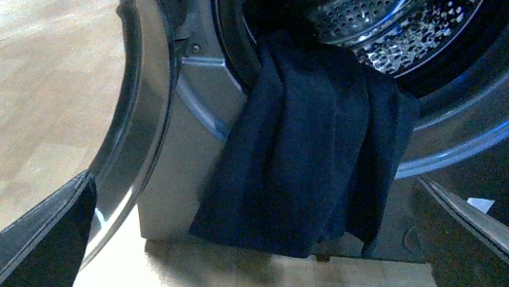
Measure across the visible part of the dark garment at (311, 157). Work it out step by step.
Physical size ≈ 20.7 cm
Edge pixels: (233, 127), (389, 188)
Size in pixels = √((389 − 233)² + (188 − 127)²) = 168 px
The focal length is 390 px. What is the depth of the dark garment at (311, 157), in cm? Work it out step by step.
Depth = focal length × physical size ÷ size in pixels = 390 × 20.7 ÷ 168 = 48.1 cm
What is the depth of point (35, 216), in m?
0.08
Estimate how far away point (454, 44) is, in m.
0.50
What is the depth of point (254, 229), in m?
0.54
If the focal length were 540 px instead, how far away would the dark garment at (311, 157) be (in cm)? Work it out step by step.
Depth = focal length × physical size ÷ size in pixels = 540 × 20.7 ÷ 168 = 66.5 cm
